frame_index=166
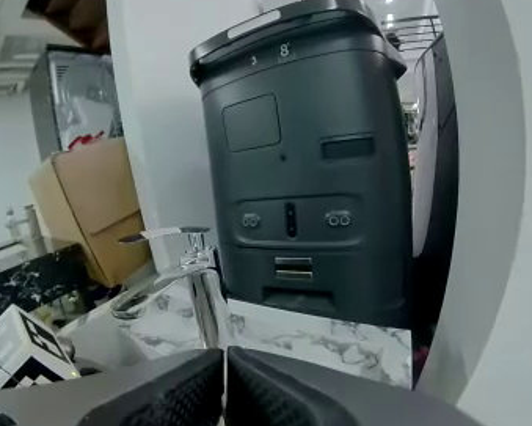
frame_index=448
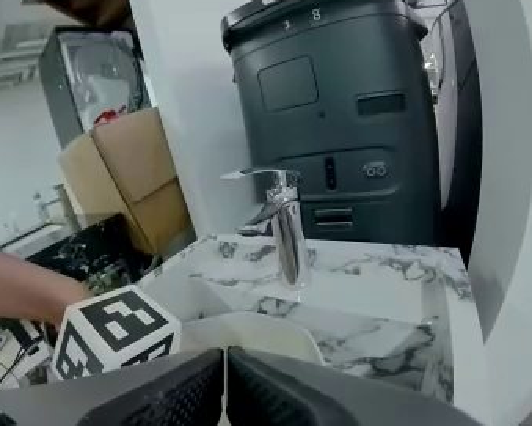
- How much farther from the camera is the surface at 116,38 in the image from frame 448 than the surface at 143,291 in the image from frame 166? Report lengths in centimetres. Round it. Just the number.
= 112
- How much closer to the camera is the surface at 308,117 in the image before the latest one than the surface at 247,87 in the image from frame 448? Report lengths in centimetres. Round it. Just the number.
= 14
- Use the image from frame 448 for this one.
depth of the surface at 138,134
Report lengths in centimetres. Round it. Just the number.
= 70
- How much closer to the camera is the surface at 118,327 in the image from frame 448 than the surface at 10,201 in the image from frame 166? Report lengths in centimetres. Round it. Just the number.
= 186
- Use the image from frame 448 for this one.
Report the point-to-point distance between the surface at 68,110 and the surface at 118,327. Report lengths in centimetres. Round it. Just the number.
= 172
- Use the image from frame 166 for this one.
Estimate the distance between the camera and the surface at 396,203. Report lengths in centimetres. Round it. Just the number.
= 54
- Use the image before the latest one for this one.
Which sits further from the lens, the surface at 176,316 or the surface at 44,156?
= surface at 44,156
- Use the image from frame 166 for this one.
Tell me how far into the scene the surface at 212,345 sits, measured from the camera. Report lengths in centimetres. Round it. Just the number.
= 27
